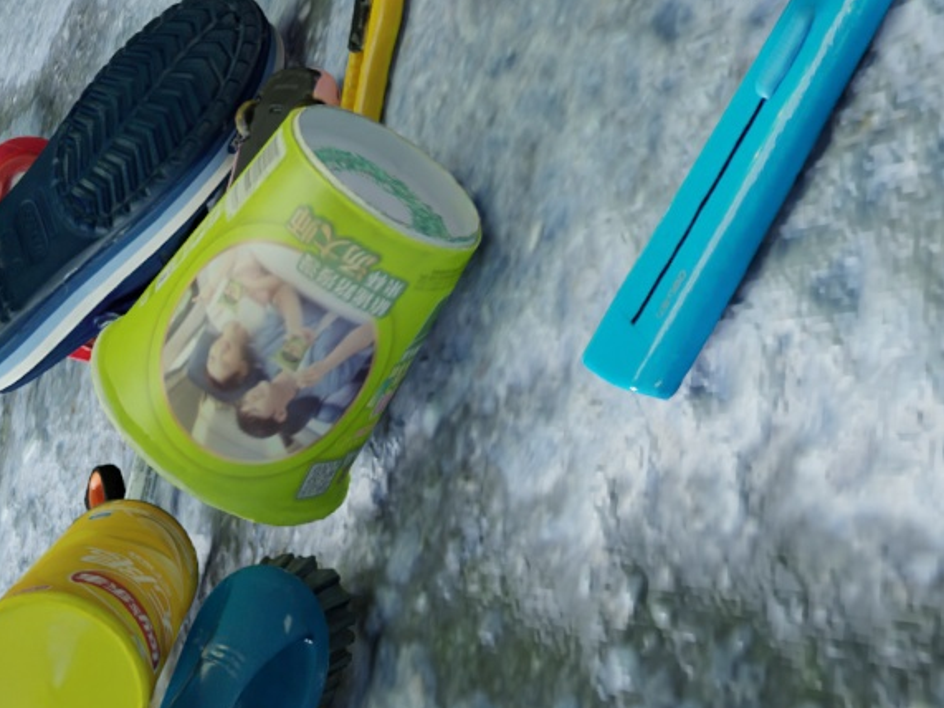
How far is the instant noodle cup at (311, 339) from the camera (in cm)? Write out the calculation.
Opposite edges: (377, 122), (181, 491)
Actual size ~ 15.1 cm
Size in the image = sqrt((377 - 181)**2 + (491 - 122)**2) = 418 px
Focal length ~ 1520 px
Depth = focal length * actual size / size in the image = 1520 * 15.1 / 418 = 54.9 cm
